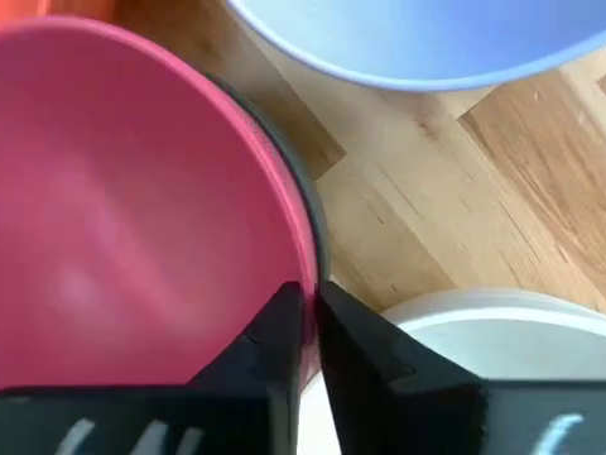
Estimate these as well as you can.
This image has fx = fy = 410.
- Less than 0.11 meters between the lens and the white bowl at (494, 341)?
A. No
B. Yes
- A
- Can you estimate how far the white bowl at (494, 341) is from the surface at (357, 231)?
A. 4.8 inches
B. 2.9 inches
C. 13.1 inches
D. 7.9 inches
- B
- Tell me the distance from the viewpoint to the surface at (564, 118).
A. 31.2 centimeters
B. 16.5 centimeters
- B
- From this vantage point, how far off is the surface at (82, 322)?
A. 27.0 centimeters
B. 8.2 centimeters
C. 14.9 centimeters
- C
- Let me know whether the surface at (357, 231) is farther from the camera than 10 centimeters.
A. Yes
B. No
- A
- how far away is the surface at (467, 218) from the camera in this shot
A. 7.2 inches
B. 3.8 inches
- A
